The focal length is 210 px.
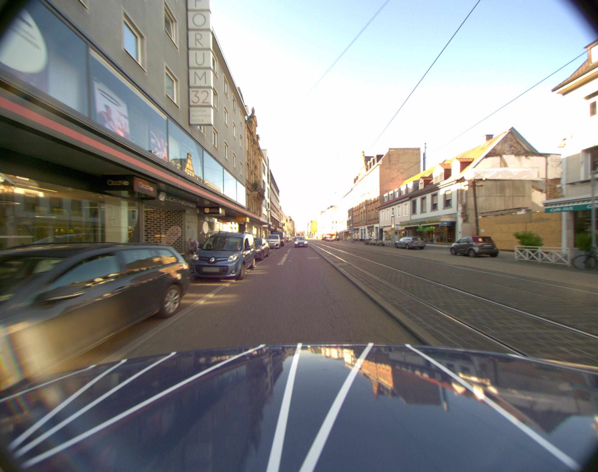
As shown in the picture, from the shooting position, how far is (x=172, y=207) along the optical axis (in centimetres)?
976

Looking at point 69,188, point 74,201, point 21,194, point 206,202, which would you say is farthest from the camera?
point 206,202

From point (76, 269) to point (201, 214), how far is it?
39.6 ft

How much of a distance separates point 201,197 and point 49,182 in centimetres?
501

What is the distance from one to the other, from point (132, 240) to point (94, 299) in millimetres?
6268

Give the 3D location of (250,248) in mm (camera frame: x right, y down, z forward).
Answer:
(-2233, 476, 9495)

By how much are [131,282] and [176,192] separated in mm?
5669

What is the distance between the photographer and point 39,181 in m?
5.23

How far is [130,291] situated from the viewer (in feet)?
10.4

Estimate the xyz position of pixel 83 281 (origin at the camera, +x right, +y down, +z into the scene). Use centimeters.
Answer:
(-292, 59, 283)

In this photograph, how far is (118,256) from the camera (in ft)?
11.0

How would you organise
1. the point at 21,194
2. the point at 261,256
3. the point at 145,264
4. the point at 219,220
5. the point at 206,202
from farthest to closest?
the point at 219,220 → the point at 261,256 → the point at 206,202 → the point at 21,194 → the point at 145,264

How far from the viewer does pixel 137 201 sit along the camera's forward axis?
329 inches

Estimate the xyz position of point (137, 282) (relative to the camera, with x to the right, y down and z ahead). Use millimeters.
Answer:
(-3001, 810, 3866)

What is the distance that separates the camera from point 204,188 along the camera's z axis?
1245 centimetres

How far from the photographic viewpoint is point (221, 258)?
23.9 ft

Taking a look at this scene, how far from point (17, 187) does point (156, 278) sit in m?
5.43

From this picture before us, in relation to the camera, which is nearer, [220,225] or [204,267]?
[204,267]

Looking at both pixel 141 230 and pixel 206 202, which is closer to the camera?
pixel 141 230

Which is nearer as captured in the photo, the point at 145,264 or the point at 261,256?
the point at 145,264

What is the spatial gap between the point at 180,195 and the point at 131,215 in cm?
239

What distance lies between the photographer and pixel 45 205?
352 inches

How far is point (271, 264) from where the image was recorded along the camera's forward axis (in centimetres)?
1292
